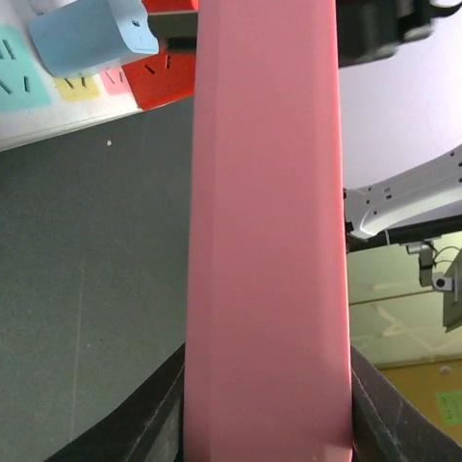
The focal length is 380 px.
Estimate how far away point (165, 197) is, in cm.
33.0
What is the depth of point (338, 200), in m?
0.074
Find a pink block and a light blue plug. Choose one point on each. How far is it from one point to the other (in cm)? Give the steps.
Pink block: pixel (269, 377), depth ≈ 6.8 cm
Light blue plug: pixel (87, 38), depth ≈ 16.2 cm
Gap across the image ≈ 13.5 cm
Depth gap = 16.2 - 6.8 = 9.4 cm
Total distance = √(gap across the image² + depth gap²) = √(13.5² + 9.4²) = 16.5 cm
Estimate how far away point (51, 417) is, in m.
0.175
